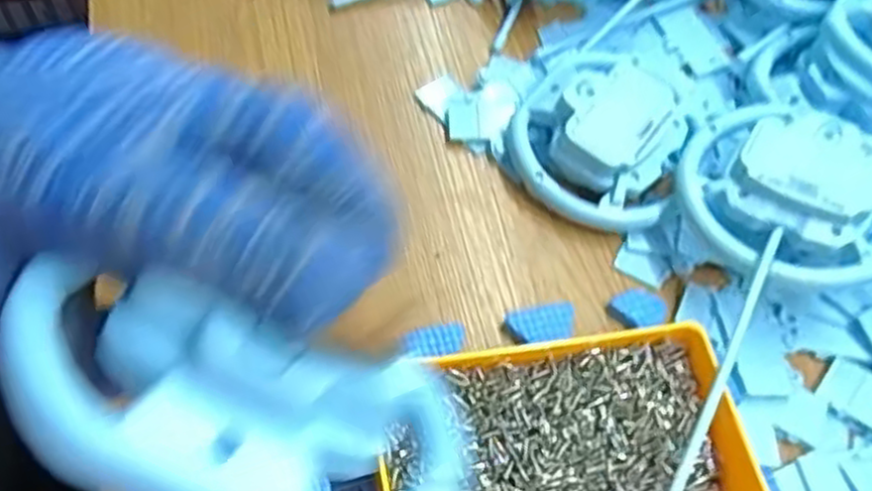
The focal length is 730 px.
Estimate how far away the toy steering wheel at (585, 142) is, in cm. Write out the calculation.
Endpoints: (504, 135), (688, 135)
Real span ≈ 9.6 cm
Span in pixels = 688 - 504 = 184 px
Distance from the camera = focal length × real span / span in pixels = 730 × 9.6 / 184 = 38.1 cm
